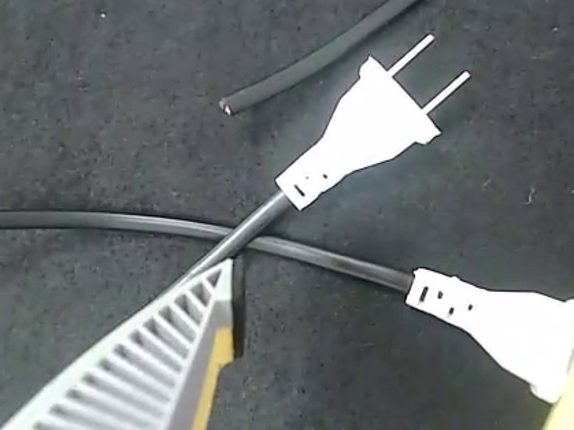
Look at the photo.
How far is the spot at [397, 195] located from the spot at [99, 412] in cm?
About 9.2 cm.

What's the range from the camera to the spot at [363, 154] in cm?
About 14.8 cm.

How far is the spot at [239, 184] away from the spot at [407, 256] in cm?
About 4.6 cm.

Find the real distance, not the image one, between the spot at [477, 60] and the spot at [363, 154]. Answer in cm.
About 3.8 cm.

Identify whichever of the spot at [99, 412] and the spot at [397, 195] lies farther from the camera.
The spot at [397, 195].

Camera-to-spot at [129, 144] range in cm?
About 16.2 cm.

